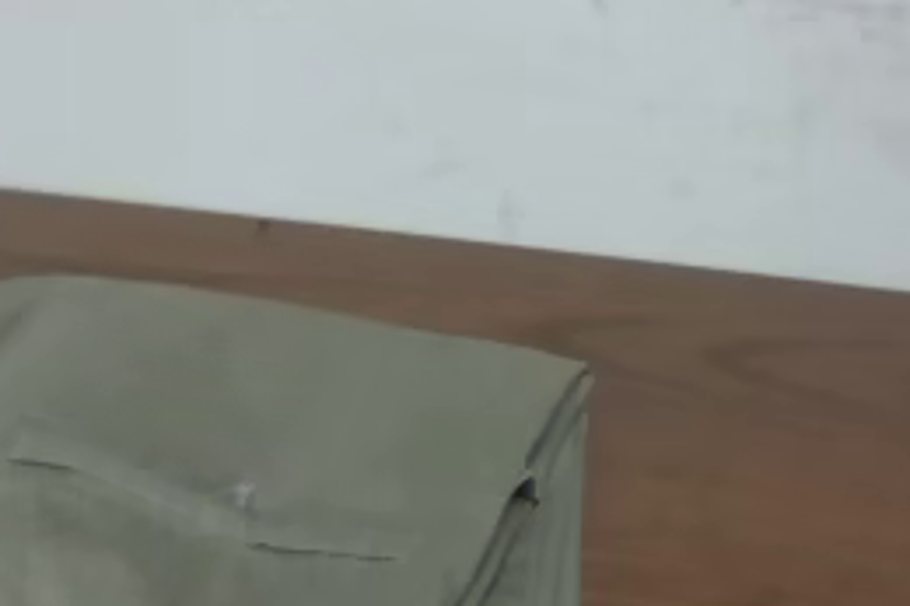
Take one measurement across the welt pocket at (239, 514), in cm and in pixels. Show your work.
Actual size ≈ 12.7 cm
Opposite edges: (7, 449), (398, 560)
Size in pixels = √((398 − 7)² + (560 − 449)²) = 406 px
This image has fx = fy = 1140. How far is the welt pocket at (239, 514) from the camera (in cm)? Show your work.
Depth = focal length × actual size / size in pixels = 1140 × 12.7 / 406 = 35.7 cm
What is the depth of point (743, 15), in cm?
53.4
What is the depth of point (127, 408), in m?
0.382
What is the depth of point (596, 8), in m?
0.538
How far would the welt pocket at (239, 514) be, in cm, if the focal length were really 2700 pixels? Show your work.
Depth = focal length × actual size / size in pixels = 2700 × 12.7 / 406 = 84.5 cm
